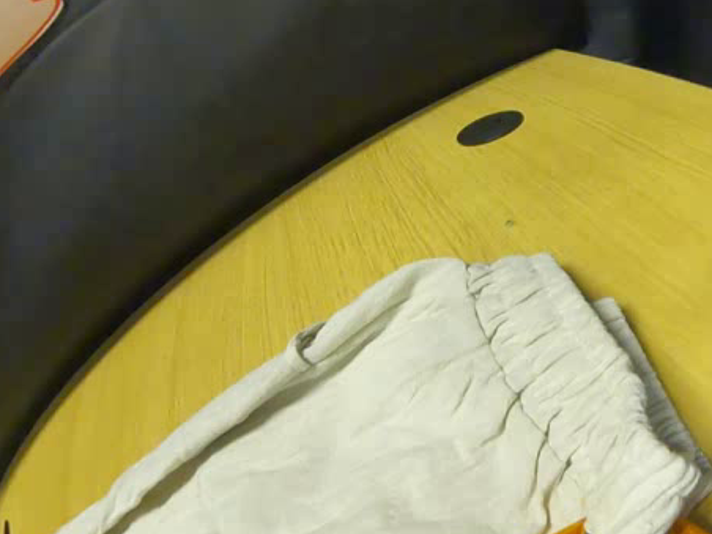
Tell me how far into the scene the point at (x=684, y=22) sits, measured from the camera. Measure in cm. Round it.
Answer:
52 centimeters
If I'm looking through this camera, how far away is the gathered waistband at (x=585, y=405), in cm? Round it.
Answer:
14 centimeters
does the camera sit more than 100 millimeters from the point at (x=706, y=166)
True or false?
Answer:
True
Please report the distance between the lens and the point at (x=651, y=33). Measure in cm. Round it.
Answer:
54 centimeters
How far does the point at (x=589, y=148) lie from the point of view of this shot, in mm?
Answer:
290 millimeters
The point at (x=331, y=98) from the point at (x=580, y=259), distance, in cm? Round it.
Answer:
35 centimeters
